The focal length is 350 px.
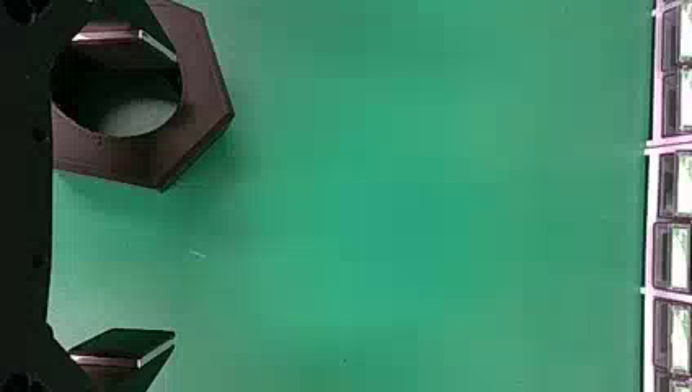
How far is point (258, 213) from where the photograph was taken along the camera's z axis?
0.721 ft

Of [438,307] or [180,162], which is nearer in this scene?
[180,162]

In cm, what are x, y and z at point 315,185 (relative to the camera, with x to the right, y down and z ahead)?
(-2.1, -0.9, 23.6)

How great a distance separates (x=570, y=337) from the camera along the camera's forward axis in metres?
0.345

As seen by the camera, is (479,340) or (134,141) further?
(479,340)

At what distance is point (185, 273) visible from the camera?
0.202m

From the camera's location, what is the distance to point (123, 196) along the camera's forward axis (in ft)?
0.625

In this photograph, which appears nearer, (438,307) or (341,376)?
(341,376)

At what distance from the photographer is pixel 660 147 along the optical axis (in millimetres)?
396

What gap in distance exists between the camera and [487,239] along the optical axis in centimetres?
30.1

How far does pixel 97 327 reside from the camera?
0.184m

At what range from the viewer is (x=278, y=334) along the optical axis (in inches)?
8.77

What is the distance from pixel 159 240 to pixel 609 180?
0.431m

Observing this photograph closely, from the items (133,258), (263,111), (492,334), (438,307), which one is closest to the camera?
(133,258)

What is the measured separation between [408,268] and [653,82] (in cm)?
39.3

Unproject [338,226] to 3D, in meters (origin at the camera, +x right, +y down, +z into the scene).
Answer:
(-0.006, 0.018, 0.241)

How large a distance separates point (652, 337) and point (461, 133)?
1.091 feet

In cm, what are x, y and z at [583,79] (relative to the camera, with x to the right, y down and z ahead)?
(24.5, -12.5, 36.2)

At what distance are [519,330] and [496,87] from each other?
21.9 centimetres

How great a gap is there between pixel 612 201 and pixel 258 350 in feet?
1.281

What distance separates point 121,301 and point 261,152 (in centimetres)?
11.4

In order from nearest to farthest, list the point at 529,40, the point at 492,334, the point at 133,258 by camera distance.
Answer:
the point at 133,258 → the point at 492,334 → the point at 529,40

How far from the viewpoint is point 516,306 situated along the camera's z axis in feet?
1.031
